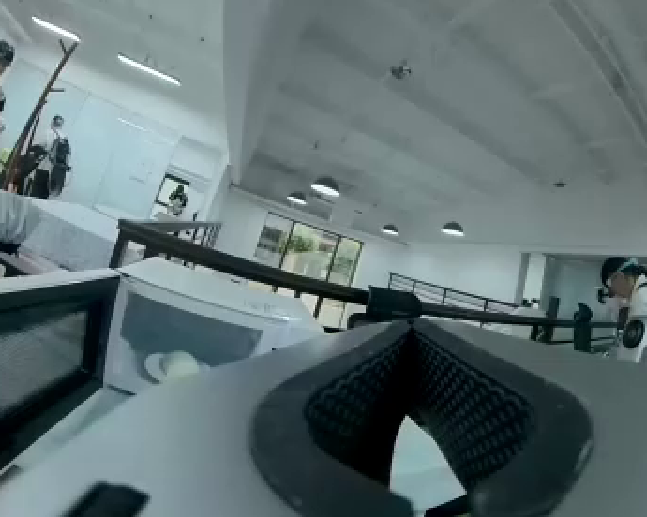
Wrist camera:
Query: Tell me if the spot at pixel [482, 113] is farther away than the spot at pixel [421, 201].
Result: No
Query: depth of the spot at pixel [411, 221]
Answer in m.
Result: 6.01 m
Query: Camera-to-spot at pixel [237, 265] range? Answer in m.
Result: 1.33 m
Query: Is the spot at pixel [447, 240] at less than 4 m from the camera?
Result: No
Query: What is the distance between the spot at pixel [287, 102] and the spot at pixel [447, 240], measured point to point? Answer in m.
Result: 4.31 m
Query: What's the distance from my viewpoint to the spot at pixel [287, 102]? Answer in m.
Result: 4.37 m
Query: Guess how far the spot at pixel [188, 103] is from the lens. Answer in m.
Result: 4.61 m
